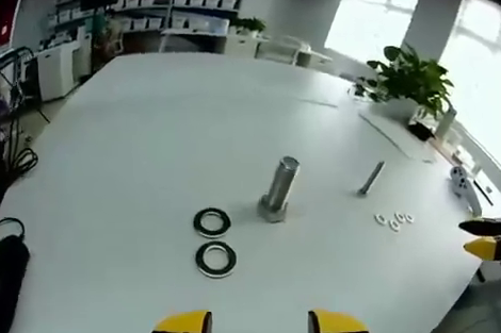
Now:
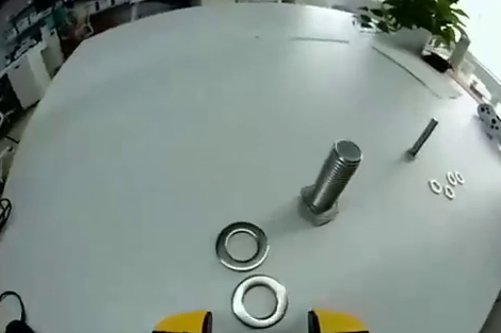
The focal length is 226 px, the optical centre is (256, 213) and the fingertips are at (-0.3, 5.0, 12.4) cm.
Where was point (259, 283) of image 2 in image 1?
[219, 247]
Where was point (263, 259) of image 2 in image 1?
[225, 233]
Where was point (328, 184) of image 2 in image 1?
[278, 188]
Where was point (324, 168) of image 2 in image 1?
[275, 177]
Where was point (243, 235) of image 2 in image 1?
[214, 216]
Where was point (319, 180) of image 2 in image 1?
[272, 187]
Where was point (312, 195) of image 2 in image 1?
[268, 199]
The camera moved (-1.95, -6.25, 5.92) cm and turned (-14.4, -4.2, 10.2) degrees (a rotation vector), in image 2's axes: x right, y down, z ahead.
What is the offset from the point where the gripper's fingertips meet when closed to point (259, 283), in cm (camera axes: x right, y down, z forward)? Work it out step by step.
Match in image 1: (219, 247)
Lens distortion: small
Corrected for the turn = (219, 247) rotated by (14.4, 4.2, -10.2) degrees = (238, 195)
Shift in y = 195 - 283 = -88 px
Pixels from centre = 195 - 213 = -18 px
Depth = (focal length × move down - pixels from centre × move ahead) / shift = (226 × (-6.25) - (-18) × 5.92) / (-88) = (-1412.5 - (-106.56)) / (-88) = -1305.94 / (-88) = 14.8 cm
Right of the camera ≈ 0.2 cm
Down from the camera ≈ 4.8 cm
Offset = (right, down, depth) - fingertips = (0.2, 4.8, 14.8) - (-0.3, 5.0, 12.4) = (0.5, -0.2, 2.4) cm
If I closed now, would that point be between the fingertips? no
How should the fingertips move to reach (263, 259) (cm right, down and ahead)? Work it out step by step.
Match in image 1: (225, 233)
Lens distortion: small
Corrected for the turn = (225, 233) rotated by (14.4, 4.2, -10.2) degrees = (241, 180)
Shift in y = 180 - 259 = -79 px
Pixels from centre = 180 - 213 = -33 px
Depth = (focal length × move down - pixels from centre × move ahead) / shift = (226 × (-6.25) - (-33) × 5.92) / (-79) = (-1412.5 - (-195.36)) / (-79) = -1217.14 / (-79) = 15.4 cm
Right of the camera = (x - centre x) × depth / focal length = (263 - 256) × 15.4 / 226 = 0.5 cm
Down from the camera = (y - centre y) × depth / focal length = (259 - 213) × 15.4 / 226 = 3.1 cm
Offset = (right, down, depth) - fingertips = (0.5, 3.1, 15.4) - (-0.3, 5.0, 12.4) = (0.8, -1.9, 3.0) cm
If I closed now, would that point be between the fingertips? no
